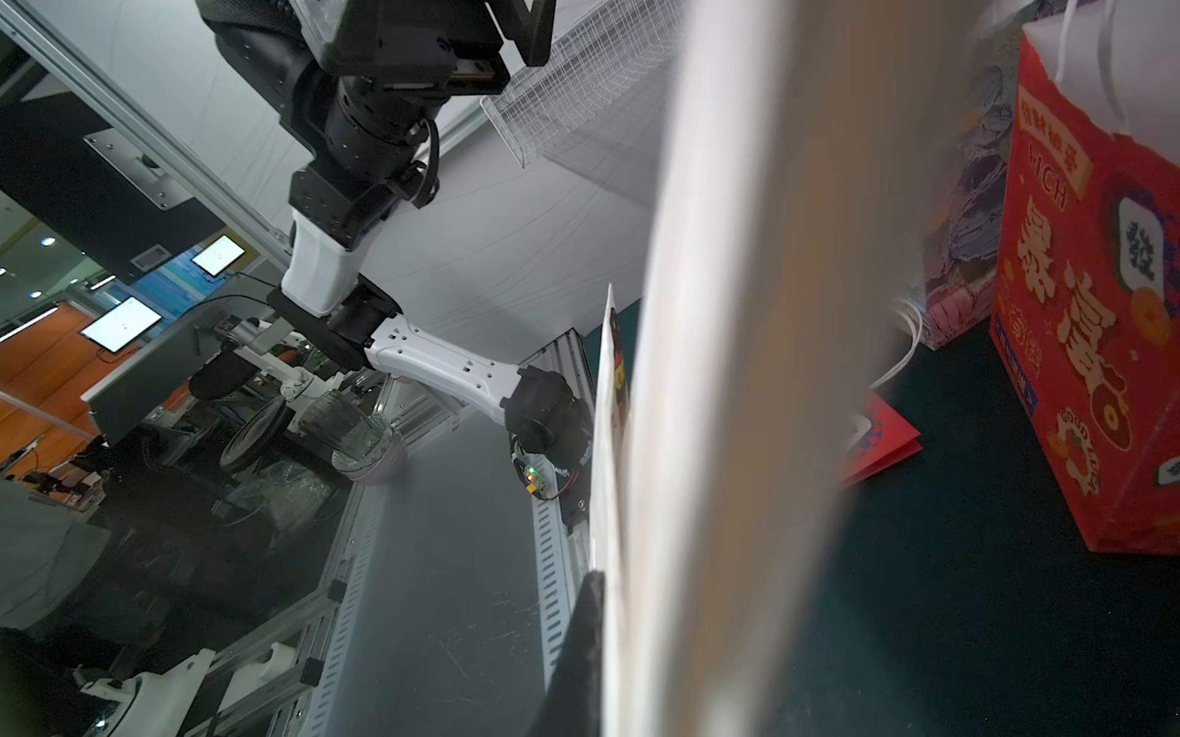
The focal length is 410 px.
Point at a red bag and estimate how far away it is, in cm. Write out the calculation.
Pixel: (1088, 287)
Edge pixels: (1085, 113), (1085, 542)
Size in the image = 542 - 113 = 429 px
Real size ~ 27.8 cm
Distance from the camera = focal length * real size / size in the image = 410 * 27.8 / 429 = 26.6 cm
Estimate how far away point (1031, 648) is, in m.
0.282
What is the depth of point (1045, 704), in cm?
26.5
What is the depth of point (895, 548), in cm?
35.5
